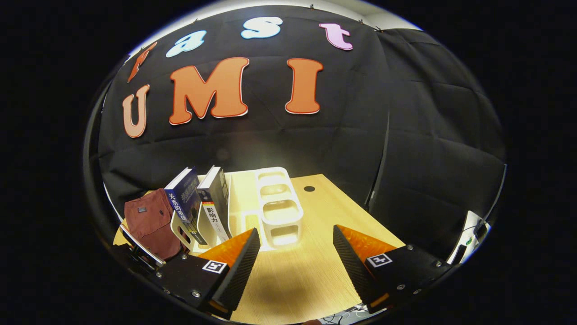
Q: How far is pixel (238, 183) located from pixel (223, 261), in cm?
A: ~41 cm
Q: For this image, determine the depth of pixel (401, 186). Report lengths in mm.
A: ~685 mm
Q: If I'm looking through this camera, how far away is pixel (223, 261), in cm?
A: ~7 cm
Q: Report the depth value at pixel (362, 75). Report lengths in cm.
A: ~56 cm
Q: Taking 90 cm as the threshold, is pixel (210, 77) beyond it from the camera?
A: Nope
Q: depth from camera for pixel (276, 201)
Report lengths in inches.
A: ~15 in
